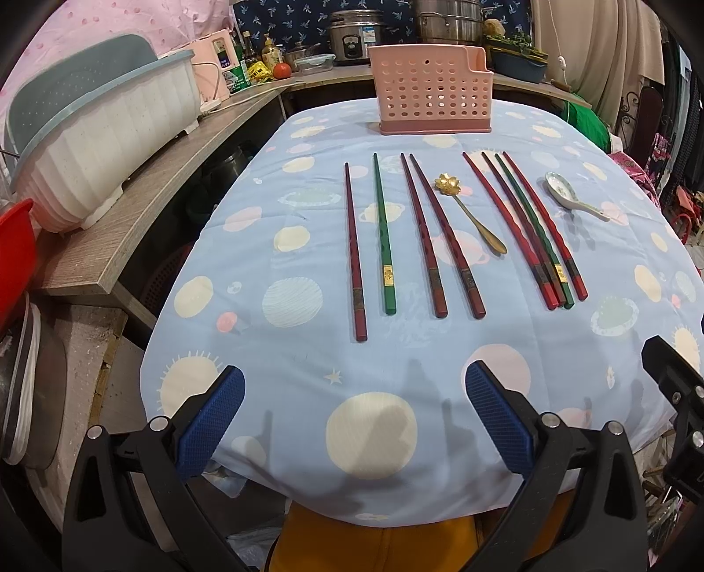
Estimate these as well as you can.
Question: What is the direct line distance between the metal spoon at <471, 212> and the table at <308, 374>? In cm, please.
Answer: 20.3 centimeters

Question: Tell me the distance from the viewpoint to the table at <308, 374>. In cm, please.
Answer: 16.6 centimeters

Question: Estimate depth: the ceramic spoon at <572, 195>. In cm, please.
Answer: 23.1 centimeters

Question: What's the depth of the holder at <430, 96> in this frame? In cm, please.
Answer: 31.5 centimeters

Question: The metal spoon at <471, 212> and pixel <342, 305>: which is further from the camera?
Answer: the metal spoon at <471, 212>

